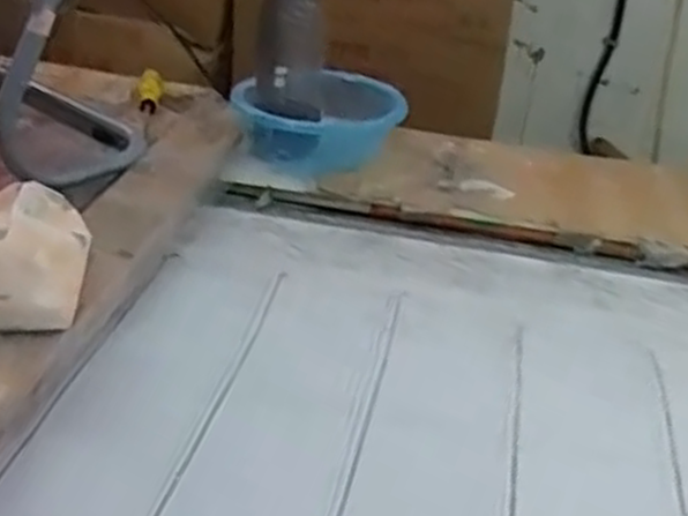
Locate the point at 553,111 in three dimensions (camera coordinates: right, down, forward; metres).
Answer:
(0.567, -0.397, 2.417)

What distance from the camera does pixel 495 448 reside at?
2.418 feet

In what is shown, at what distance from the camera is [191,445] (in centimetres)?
72.5

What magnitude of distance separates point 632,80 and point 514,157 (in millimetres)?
1244

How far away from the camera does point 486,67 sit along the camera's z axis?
211.2 centimetres

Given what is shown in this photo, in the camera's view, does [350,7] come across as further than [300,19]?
Yes

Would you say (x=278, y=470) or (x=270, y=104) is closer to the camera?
(x=278, y=470)

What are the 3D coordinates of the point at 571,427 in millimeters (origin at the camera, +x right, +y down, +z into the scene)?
(194, 144, 768)

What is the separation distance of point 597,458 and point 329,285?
0.337 meters

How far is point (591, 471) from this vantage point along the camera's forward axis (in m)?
0.718

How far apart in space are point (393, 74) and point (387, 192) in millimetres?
1069

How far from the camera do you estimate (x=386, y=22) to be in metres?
2.058

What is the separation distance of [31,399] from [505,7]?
1620 millimetres

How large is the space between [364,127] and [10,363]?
57.6 centimetres

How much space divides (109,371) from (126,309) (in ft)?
0.305

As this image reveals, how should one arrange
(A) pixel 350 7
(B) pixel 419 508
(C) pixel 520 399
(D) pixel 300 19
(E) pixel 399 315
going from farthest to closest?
(A) pixel 350 7, (D) pixel 300 19, (E) pixel 399 315, (C) pixel 520 399, (B) pixel 419 508

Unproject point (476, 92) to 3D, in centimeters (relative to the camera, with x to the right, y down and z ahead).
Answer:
(31.5, -39.4, 213.3)

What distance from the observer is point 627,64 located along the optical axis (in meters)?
2.327

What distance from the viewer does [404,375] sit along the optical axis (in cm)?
81.9

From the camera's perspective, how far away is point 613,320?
92.5 cm

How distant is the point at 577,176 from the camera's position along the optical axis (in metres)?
1.221

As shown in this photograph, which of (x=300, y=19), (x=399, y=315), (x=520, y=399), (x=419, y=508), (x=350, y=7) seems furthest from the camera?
(x=350, y=7)

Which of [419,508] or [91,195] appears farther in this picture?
[91,195]
